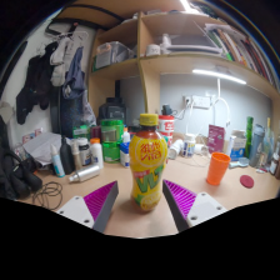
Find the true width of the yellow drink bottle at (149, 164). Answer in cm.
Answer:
roughly 5.8 cm
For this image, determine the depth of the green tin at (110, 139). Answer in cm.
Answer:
roughly 41.4 cm
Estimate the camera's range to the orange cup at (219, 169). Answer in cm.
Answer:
roughly 25.8 cm
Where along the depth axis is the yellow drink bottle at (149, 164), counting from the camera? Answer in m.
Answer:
roughly 0.167 m
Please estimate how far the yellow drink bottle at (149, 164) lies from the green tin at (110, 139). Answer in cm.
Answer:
roughly 28.2 cm
